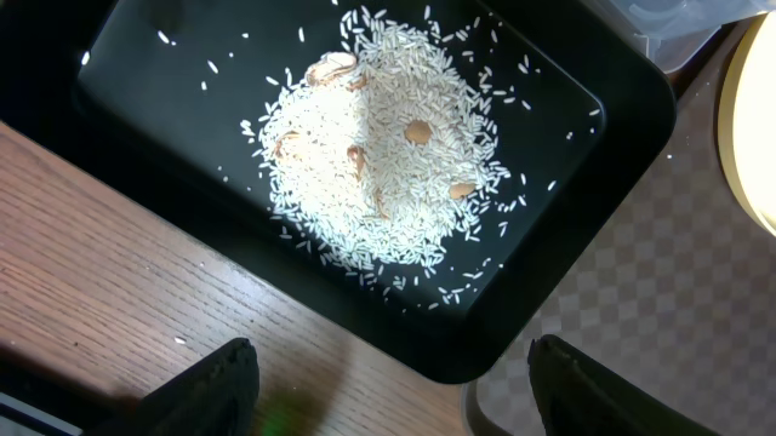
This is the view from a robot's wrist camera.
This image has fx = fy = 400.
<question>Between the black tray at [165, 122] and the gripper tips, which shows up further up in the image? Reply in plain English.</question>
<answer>In the image, the black tray at [165, 122] appears further up.</answer>
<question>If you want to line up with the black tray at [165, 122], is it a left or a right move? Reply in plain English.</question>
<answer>To reach the black tray at [165, 122], the hand has to go left.</answer>
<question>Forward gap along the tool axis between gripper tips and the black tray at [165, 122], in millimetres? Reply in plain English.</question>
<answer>Along where the gripper points, the separation between its tips and the black tray at [165, 122] is 136 millimetres.</answer>
